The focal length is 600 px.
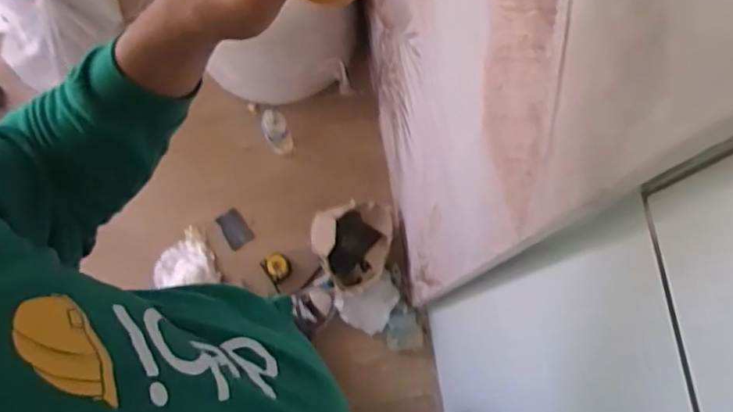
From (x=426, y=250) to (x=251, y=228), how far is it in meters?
0.601

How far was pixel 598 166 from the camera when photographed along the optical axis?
1.138 ft

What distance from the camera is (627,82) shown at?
0.301m

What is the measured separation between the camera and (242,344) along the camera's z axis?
1.572ft

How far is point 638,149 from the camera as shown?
0.976 ft

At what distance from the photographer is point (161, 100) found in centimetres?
40.5

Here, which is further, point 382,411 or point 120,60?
point 382,411

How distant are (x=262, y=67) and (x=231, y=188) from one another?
325 millimetres

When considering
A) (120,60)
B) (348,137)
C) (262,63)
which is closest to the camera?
(120,60)

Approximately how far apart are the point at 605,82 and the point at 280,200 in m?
1.278

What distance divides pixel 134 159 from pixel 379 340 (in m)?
1.119

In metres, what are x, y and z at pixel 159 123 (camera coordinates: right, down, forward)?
(-0.144, -0.057, 0.418)

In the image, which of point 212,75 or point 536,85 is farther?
point 212,75

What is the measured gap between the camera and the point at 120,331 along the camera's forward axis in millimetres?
322

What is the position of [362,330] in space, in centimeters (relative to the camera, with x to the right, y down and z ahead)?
(-0.9, 30.6, 146.5)

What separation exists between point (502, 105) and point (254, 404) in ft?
1.031

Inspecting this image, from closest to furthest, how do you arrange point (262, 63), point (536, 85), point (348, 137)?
point (536, 85)
point (262, 63)
point (348, 137)

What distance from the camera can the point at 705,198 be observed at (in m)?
0.305

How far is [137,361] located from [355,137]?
1.287 meters

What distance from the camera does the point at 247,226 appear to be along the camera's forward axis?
1555 millimetres

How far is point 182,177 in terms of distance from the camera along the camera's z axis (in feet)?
5.014

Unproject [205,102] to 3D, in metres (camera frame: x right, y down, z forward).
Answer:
(-0.408, -0.263, 1.508)
